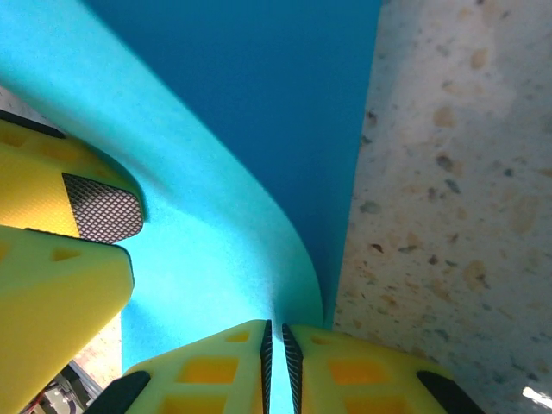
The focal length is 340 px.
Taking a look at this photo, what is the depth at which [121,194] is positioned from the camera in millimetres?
102

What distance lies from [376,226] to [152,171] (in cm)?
6.0

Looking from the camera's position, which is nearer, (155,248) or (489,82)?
(489,82)

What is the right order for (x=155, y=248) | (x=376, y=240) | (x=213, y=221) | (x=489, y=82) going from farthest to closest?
(x=155, y=248) > (x=213, y=221) > (x=376, y=240) > (x=489, y=82)

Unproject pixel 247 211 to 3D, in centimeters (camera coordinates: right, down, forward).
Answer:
(-0.7, 0.0, 7.6)

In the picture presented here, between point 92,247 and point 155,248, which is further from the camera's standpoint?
point 155,248

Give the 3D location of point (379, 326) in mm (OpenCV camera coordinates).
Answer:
(22, 25, 71)

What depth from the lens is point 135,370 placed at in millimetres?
63

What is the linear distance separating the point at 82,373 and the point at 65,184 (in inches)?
13.87

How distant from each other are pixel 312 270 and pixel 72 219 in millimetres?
77

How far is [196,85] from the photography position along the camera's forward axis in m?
0.067

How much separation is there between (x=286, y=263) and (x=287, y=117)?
0.033 m

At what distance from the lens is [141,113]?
7.8cm

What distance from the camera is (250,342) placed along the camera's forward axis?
0.074 meters

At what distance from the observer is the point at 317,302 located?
7.8 centimetres

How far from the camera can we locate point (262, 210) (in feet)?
0.239

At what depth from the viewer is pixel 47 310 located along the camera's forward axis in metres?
0.064

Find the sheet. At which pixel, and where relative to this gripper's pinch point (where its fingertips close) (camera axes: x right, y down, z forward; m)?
(216, 216), offset (-0.017, -0.033, -0.009)
